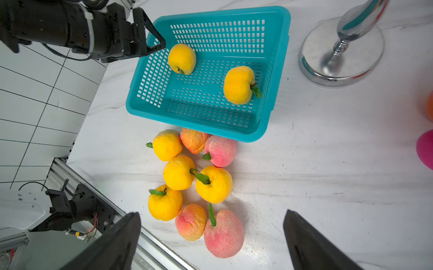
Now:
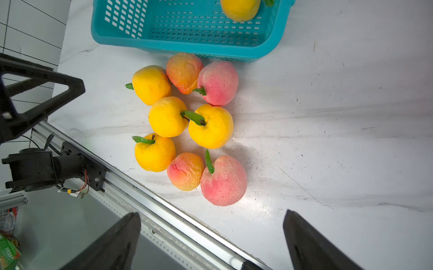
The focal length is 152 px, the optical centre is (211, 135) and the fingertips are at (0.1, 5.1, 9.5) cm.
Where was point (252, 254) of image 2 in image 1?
out of view
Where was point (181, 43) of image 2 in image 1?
[194, 125]
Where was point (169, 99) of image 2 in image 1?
[181, 160]
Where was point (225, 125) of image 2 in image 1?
[226, 185]
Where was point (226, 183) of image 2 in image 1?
[226, 237]
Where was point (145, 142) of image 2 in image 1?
[158, 194]
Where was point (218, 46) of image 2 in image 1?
[221, 130]
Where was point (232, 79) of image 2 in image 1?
[231, 149]
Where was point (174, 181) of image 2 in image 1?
[181, 232]
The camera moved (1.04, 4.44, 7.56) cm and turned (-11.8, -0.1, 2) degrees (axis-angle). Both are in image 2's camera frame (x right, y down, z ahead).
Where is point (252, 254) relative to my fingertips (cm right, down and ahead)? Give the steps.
Same point in image 1: out of view, so can't triangulate
Depth by eye ≈ 28.5 cm
Right of the camera ≈ 7.8 cm
Down from the camera ≈ 21.0 cm
Offset = (right, down, depth) - fingertips = (7.8, 21.0, 28.5) - (0.1, 5.1, 9.5) = (7.7, 15.9, 19.0) cm
Between the fingers? no
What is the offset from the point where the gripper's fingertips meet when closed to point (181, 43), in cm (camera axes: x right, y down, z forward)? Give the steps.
Same point in image 1: (194, 125)
Lens distortion: small, but non-square pixels can throw off triangulation
Depth by eye ≈ 22.6 cm
Right of the camera ≈ -4.4 cm
Down from the camera ≈ -12.7 cm
Offset = (right, down, depth) - fingertips = (-4.4, -12.7, 22.6) - (0.1, 5.1, 9.5) = (-4.5, -17.8, 13.1) cm
Between the fingers? no
